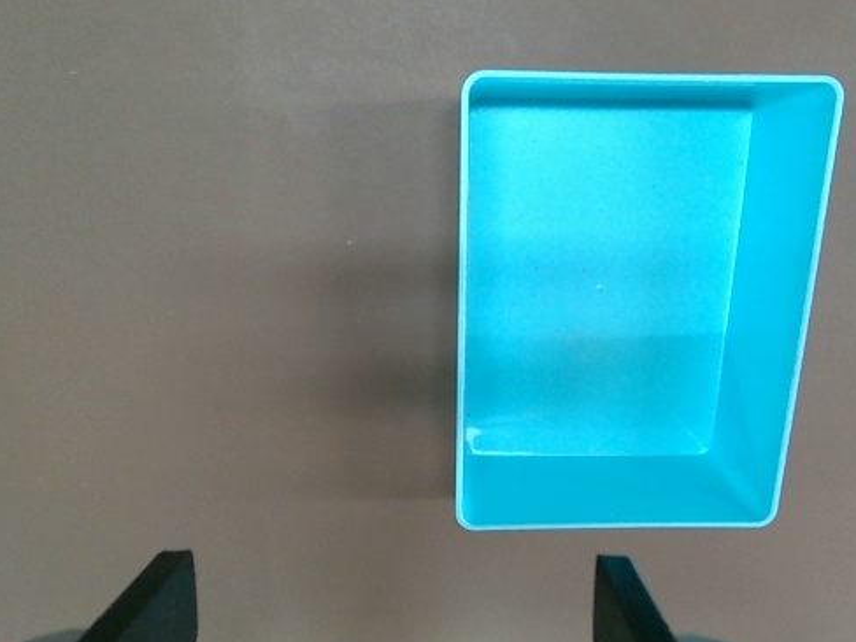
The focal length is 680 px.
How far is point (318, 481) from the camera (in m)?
0.597
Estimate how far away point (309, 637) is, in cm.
64.1
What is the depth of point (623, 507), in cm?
52.0
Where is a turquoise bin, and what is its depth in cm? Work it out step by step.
Position in the image: (642, 209)
Opposite edges: (460, 299), (811, 305)
Apparent span = √((811 − 460)² + (305 − 299)²) = 351 px
Actual span ≈ 25.6 cm
Depth = focal length × actual span / apparent span = 680 × 25.6 / 351 = 49.6 cm
